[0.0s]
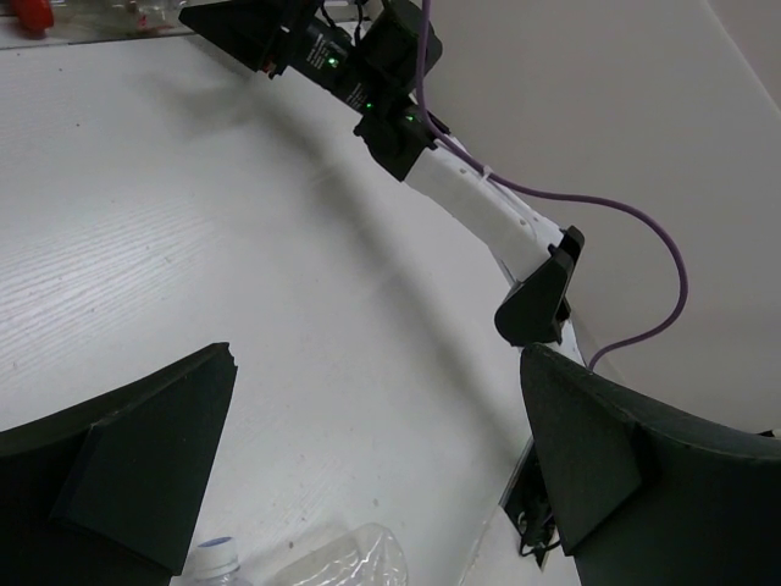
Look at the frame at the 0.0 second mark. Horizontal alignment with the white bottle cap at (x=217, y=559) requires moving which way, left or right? Left.
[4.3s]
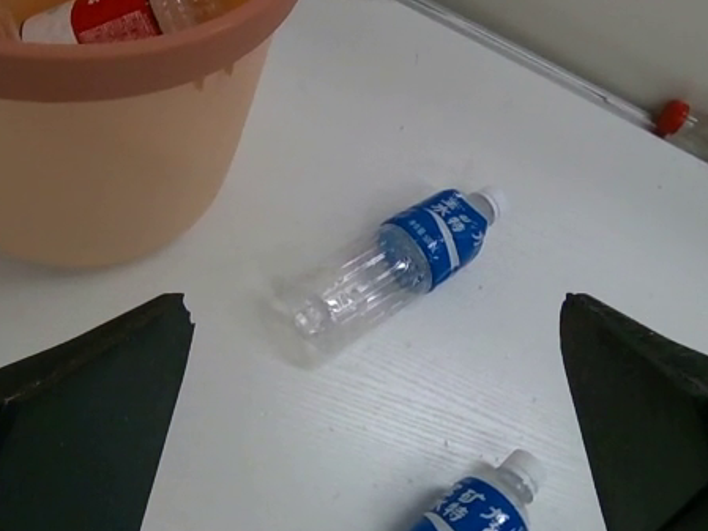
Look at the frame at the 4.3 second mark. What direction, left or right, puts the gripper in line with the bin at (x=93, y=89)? Left.
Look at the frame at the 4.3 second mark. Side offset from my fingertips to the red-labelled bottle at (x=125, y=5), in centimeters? 15.4 centimetres to the left.
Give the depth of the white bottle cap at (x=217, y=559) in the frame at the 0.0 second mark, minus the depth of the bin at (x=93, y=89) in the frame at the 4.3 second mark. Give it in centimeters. 11.9 centimetres.
